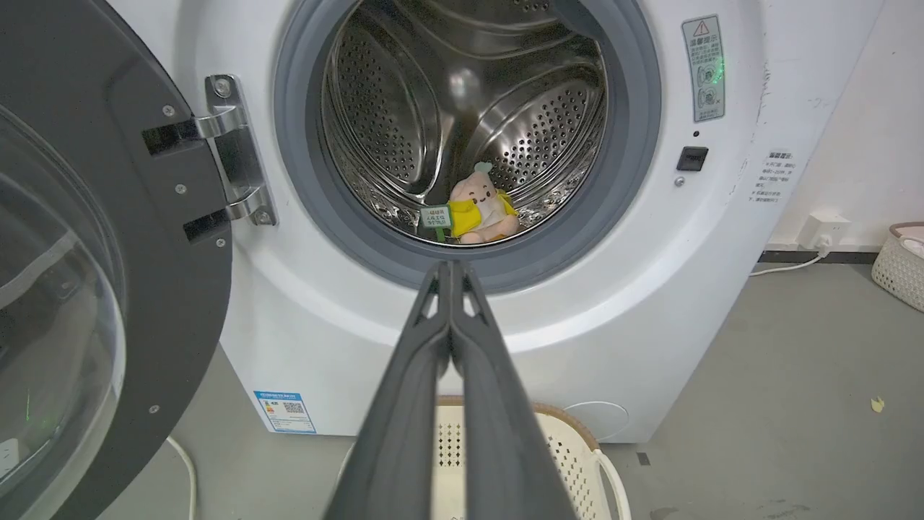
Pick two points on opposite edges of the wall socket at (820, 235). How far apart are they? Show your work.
Actual size ≈ 10.6 cm
Endpoints: (813, 249), (833, 213)
Size in the image = √((833 - 813)² + (249 - 213)²) = 41 px
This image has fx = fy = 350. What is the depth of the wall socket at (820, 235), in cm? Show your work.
Depth = focal length × actual size / size in the image = 350 × 10.6 / 41 = 90.5 cm
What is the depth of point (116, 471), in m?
0.28
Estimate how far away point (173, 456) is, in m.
0.56
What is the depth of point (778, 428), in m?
0.59
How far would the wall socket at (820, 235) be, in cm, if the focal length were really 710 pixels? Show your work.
Depth = focal length × actual size / size in the image = 710 × 10.6 / 41 = 183.6 cm
